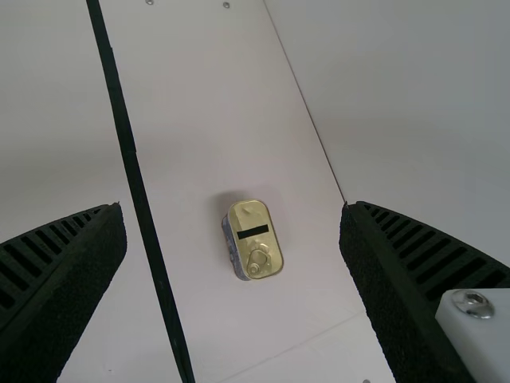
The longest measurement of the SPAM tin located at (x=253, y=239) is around 10.0 centimeters.
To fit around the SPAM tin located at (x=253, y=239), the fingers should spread 6.3 centimeters.
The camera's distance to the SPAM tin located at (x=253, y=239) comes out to 39.8 centimeters.
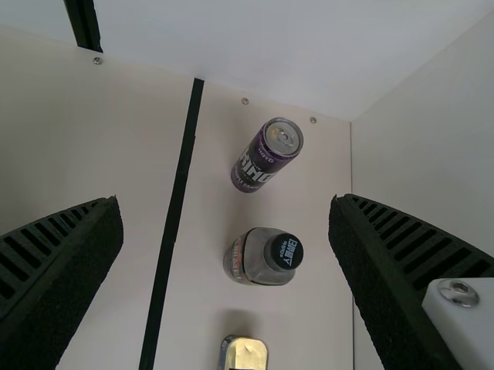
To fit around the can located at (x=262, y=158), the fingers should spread 5.4 centimeters.
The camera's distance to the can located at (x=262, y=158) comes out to 38.7 centimeters.
